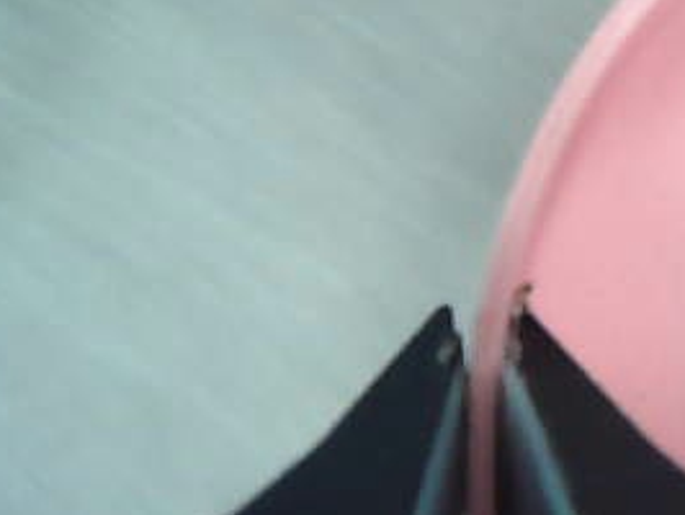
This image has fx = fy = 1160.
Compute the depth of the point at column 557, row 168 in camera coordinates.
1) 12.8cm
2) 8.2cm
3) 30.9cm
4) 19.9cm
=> 1)
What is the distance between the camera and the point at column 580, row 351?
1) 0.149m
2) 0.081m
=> 1)
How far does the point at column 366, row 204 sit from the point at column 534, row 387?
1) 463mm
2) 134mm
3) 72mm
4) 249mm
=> 2)
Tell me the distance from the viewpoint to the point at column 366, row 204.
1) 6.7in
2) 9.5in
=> 2)
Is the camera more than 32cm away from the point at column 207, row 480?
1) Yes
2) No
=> 2)
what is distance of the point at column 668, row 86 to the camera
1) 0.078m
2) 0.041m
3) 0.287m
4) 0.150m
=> 4)
